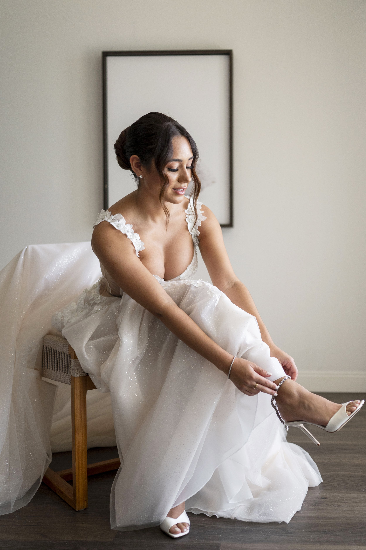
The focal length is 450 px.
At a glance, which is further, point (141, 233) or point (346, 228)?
point (346, 228)

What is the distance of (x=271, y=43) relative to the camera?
2398mm

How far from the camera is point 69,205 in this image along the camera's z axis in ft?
8.08

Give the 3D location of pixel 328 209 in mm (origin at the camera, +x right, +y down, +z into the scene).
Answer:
(789, -354, 2455)

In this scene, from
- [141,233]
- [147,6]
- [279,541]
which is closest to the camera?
[279,541]

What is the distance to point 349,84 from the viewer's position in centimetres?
241

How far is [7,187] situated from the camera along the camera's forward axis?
8.05 ft

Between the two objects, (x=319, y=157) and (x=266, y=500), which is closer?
(x=266, y=500)

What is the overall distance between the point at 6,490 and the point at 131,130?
114cm

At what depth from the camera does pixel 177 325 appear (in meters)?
1.20

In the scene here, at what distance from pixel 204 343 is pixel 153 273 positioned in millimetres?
366

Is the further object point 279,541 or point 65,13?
point 65,13

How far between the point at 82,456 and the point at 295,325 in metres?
1.52

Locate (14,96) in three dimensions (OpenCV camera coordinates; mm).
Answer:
(-908, -958, 2428)

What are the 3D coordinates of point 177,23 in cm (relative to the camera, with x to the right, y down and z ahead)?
(-3, -133, 239)

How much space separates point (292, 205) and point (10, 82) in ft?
5.44

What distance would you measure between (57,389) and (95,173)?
1.28m

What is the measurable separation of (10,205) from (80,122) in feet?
1.94

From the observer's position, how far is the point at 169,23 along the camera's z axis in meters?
2.39

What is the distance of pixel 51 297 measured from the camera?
162 cm

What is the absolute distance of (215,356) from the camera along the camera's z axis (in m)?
1.14

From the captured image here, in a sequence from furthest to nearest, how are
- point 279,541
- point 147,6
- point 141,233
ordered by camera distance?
point 147,6 → point 141,233 → point 279,541

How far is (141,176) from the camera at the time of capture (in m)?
1.45
